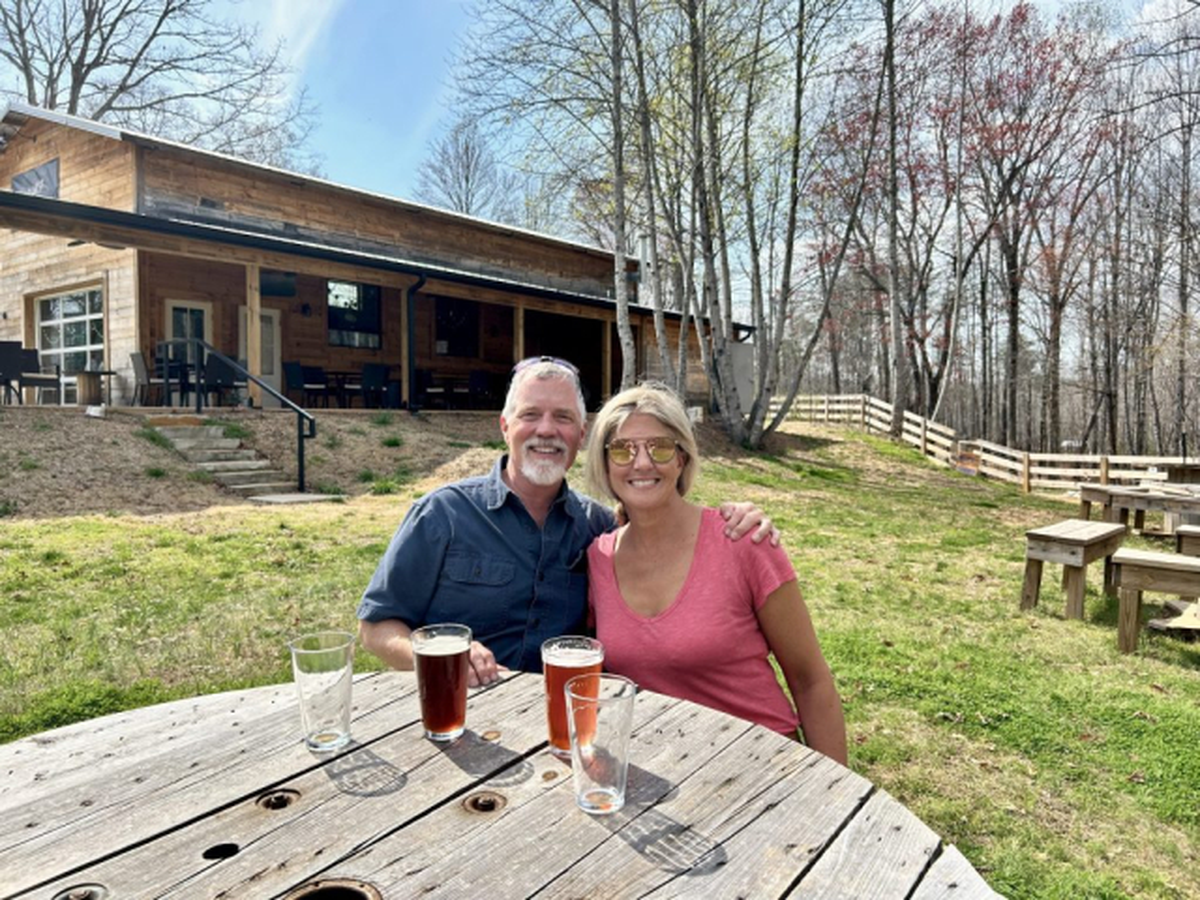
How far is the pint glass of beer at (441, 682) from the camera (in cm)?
145.3
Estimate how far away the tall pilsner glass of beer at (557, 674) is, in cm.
140.1
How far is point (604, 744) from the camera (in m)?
1.20
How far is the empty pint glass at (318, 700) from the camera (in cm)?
139.5
